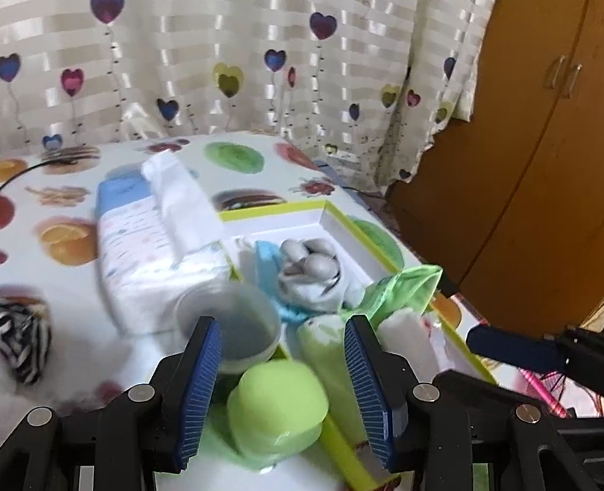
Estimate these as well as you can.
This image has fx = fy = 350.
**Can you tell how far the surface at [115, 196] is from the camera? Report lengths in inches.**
The surface at [115, 196] lies at roughly 10.8 inches from the camera.

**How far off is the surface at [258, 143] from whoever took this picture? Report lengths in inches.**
The surface at [258, 143] appears at a camera distance of 22.1 inches.

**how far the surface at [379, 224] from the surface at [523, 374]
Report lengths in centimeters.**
As the crow flies, the surface at [379, 224] to the surface at [523, 374] is 27.0 centimeters.

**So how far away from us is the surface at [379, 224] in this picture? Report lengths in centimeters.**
The camera sees the surface at [379, 224] at a depth of 47.0 centimeters.

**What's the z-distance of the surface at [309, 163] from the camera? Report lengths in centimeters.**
The surface at [309, 163] has a depth from the camera of 55.8 centimeters.

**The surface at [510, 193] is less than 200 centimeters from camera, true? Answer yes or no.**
yes

